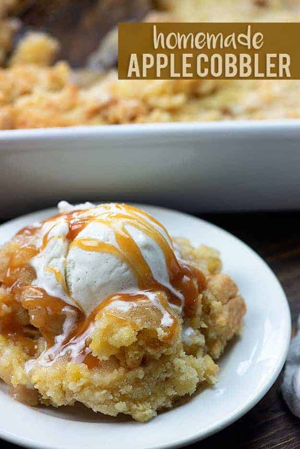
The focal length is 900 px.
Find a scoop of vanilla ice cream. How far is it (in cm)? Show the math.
Position in the image: (93, 265)
Edges: (31, 264), (165, 260)
Apparent span = √((165 - 31)² + (264 - 260)²) = 134 px
Real span ≈ 6.2 cm
Depth = focal length × real span / apparent span = 900 × 6.2 / 134 = 41.6 cm
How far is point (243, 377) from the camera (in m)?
0.413
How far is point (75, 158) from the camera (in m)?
0.500
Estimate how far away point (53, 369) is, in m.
0.401
